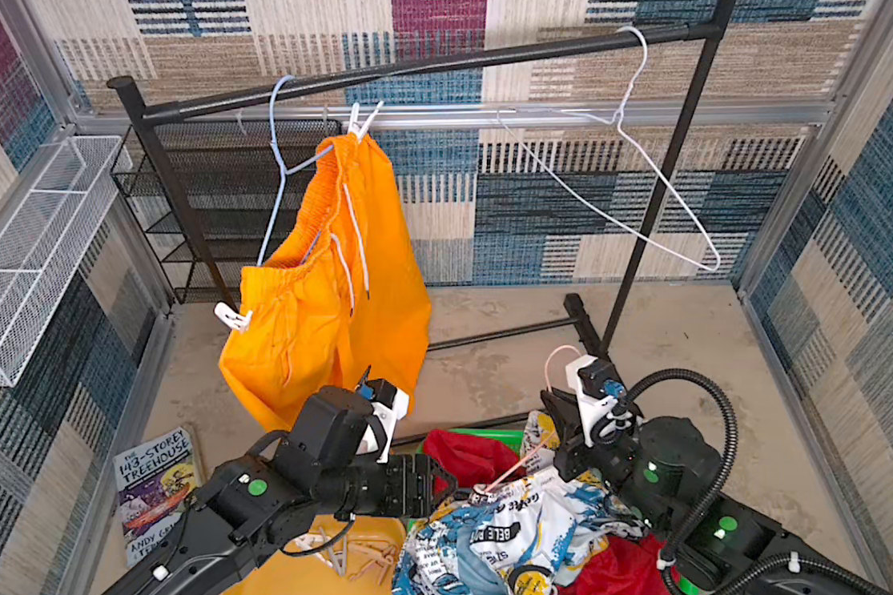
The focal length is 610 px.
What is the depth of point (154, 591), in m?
0.451
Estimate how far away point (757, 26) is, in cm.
87.3
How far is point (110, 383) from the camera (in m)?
1.080
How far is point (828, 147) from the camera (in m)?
0.995
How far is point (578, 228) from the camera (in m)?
1.172
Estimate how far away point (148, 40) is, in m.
0.870
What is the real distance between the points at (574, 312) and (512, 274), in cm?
16.3
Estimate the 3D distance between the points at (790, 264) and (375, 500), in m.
0.922
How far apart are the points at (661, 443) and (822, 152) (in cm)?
74.7
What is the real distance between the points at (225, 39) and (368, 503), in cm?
68.9
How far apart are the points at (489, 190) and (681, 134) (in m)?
0.397
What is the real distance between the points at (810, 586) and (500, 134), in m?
0.780
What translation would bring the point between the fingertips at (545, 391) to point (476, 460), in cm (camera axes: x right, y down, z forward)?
-7.4, 11.0, 13.9
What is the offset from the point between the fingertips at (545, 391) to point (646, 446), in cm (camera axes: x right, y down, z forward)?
5.8, 3.6, -18.9
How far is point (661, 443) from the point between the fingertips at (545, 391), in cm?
20.4
